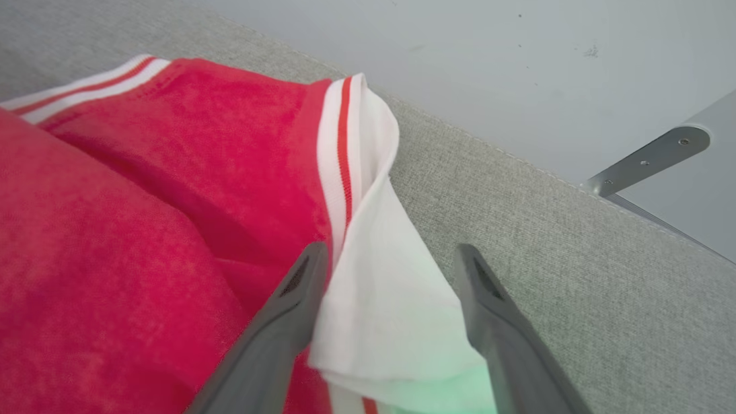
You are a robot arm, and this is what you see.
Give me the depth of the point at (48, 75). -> It's about 6.2 in away.
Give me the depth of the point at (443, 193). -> It's about 6.5 in away.
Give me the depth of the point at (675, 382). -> It's about 5.4 in away.
